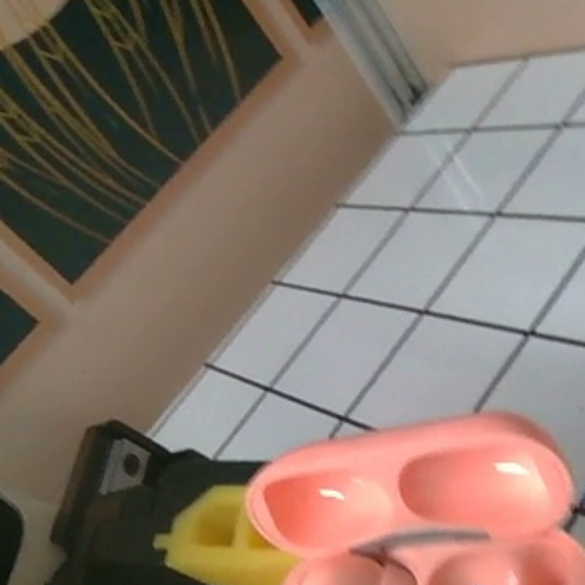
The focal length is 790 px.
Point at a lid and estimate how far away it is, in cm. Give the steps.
Position in the image: (483, 475)
Edge pixels: (246, 501), (567, 469)
Span in the image = sqrt((567 - 246)**2 + (501 - 469)**2) = 323 px
Real span ~ 5.8 cm
Depth = focal length * real span / span in the image = 790 * 5.8 / 323 = 14.2 cm
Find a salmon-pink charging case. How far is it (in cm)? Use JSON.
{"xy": [425, 531], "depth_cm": 14.1}
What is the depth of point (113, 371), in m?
0.738
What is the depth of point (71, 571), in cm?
18.0
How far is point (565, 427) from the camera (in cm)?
44.4
